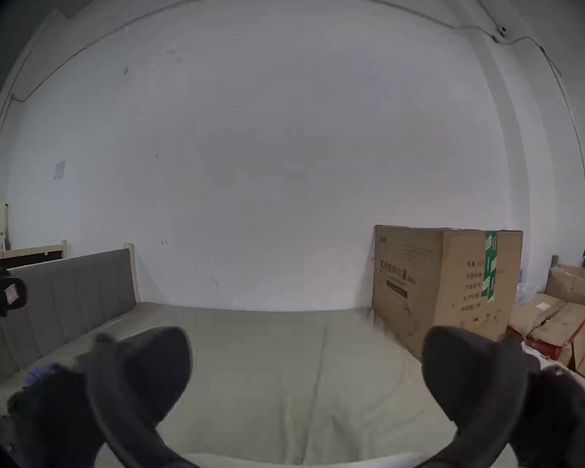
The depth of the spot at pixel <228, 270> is 116.8cm.
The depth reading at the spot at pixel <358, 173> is 114.1cm.
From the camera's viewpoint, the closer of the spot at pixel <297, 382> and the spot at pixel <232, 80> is the spot at pixel <297, 382>.
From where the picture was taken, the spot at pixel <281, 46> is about 108.4cm away.
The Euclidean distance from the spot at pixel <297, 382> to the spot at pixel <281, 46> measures 184.4cm.
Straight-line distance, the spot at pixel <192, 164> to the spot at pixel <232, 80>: 61.0cm.
